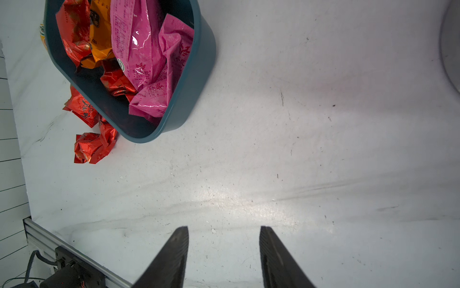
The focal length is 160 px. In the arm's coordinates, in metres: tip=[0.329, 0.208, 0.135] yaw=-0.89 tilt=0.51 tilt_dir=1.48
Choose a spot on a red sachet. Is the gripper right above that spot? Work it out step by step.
Red sachet: pixel (77, 104)
Where the gripper would land: (261, 177)
Error right in the picture ≈ -0.298 m
Error up in the picture ≈ 0.090 m
Picture right, in the arm's axes = (cos(yaw), sin(yaw)) = (cos(-0.89), sin(-0.89)) = (0.629, -0.777)
Picture up, in the arm's axes = (-sin(yaw), cos(yaw)) = (0.777, 0.629)
Move = error right · picture right + error up · picture up = -0.298 · (0.629, -0.777) + 0.090 · (0.777, 0.629) = (-0.118, 0.288) m
Target = tip + move = (0.329, 0.208) + (-0.118, 0.288) = (0.211, 0.496) m
Distance to move = √((-0.118)² + 0.288²) = 0.311 m
Lined up (within 0.02 m)? 0.311 ≥ 0.02, so no
